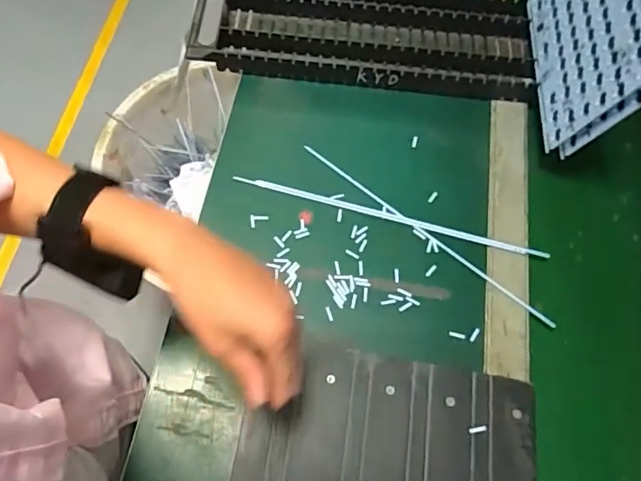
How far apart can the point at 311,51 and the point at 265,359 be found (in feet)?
1.404

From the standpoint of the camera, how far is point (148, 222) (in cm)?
30.1

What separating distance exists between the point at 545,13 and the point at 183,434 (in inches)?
24.09

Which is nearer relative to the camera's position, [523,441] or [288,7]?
[523,441]

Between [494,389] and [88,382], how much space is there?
347 millimetres

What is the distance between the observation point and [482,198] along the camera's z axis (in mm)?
560

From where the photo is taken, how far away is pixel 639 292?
1.813 feet

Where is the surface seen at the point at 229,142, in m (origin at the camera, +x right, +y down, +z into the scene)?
(-0.104, -0.111, 0.562)

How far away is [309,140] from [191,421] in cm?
31.7

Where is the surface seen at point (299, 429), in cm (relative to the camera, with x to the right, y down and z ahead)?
(-1.9, 16.0, 42.7)

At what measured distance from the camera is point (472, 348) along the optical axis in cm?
49.4

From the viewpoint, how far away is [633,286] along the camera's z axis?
1.821 ft

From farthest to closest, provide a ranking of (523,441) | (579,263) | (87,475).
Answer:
(579,263) > (523,441) > (87,475)

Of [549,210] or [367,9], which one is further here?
[367,9]

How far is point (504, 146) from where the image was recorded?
23.36 inches

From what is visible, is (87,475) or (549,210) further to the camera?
(549,210)

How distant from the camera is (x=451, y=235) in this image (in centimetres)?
54.1

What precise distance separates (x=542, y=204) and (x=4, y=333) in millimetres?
529

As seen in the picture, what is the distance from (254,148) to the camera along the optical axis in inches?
21.99

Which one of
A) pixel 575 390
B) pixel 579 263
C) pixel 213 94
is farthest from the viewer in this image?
pixel 213 94

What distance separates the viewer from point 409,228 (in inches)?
21.28

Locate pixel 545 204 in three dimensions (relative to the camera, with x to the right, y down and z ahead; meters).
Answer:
(0.245, -0.040, 0.579)

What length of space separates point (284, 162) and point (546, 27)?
348 mm
